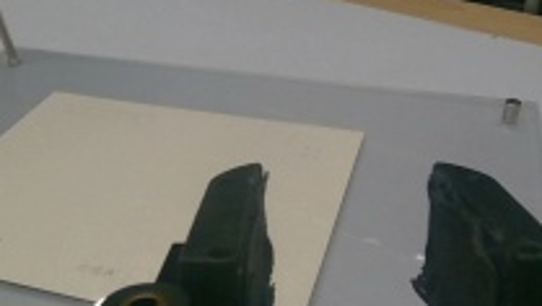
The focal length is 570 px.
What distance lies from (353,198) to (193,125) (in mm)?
102

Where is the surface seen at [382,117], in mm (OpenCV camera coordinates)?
(61, -19, 304)

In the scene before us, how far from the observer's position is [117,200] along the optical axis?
0.843 feet

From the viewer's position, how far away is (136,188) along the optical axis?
264mm

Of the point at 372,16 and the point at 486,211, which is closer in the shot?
the point at 486,211

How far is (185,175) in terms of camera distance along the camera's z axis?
0.27 metres

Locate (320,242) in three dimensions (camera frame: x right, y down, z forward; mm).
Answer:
(21, 37, 231)

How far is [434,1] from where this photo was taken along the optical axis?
48.9cm

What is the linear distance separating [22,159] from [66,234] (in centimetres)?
6.8

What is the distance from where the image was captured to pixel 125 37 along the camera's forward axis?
40.1 cm

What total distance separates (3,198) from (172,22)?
0.665ft

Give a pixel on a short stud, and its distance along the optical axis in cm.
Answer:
[512,110], 30.2 cm

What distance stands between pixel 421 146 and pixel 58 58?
0.796 feet

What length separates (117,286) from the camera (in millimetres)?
216

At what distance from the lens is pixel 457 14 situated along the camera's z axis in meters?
0.46

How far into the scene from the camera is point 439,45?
373mm

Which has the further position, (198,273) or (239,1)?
(239,1)

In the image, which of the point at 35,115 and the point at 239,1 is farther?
the point at 239,1
